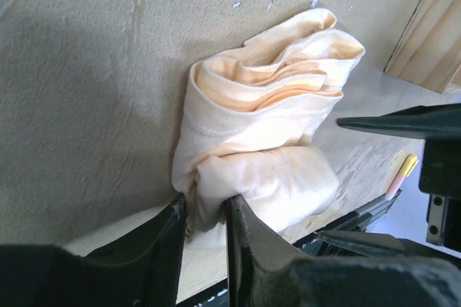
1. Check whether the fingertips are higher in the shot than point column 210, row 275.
Yes.
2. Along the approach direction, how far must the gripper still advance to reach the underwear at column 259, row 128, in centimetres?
2.3 centimetres.
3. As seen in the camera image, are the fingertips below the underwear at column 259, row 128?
Yes.
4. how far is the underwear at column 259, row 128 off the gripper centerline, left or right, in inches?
Right by 1.0 inches.
